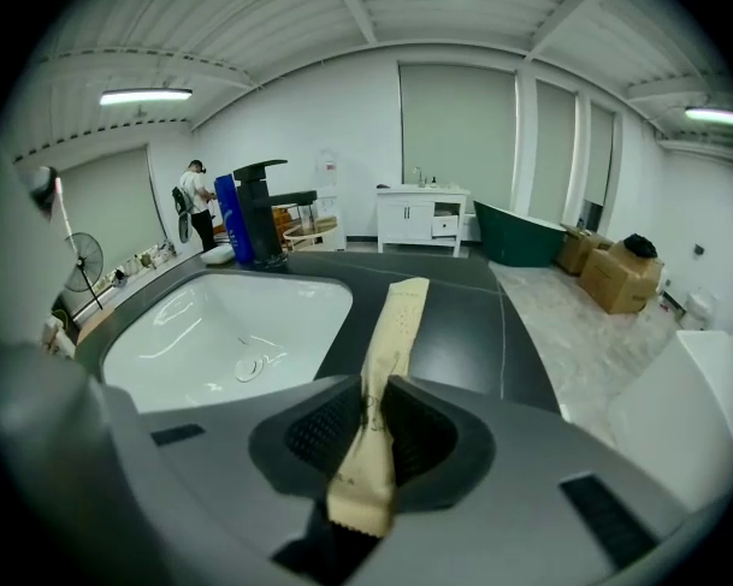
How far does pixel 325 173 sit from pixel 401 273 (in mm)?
2373

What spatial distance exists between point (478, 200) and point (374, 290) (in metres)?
2.836

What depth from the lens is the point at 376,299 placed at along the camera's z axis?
0.697 feet

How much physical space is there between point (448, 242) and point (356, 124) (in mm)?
2055

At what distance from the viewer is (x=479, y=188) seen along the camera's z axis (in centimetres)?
206.8

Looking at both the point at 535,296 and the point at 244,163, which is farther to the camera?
the point at 244,163

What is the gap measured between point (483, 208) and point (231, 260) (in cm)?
232.3

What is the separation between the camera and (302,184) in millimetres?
2571

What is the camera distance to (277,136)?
218.1cm

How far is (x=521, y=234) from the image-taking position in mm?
1580

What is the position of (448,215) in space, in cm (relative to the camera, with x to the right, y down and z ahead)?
(93.0, -87.5, 185.2)

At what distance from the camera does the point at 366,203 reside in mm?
2539

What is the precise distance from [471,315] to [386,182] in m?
2.669

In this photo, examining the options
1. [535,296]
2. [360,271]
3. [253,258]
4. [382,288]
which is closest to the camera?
[382,288]

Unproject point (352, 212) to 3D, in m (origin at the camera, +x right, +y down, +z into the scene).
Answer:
(-0.229, -1.249, 2.653)

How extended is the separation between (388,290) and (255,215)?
0.872 feet

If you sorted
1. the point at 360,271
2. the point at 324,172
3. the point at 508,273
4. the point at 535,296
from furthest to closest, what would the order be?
the point at 324,172, the point at 508,273, the point at 535,296, the point at 360,271

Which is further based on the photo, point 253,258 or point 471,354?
point 253,258

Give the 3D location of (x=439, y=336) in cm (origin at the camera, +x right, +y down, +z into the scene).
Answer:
(6.9, 4.1, 16.2)

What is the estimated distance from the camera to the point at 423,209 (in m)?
1.883

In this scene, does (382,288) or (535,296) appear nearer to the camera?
(382,288)

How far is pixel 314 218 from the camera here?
2.788 metres

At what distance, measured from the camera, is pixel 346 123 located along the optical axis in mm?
1942
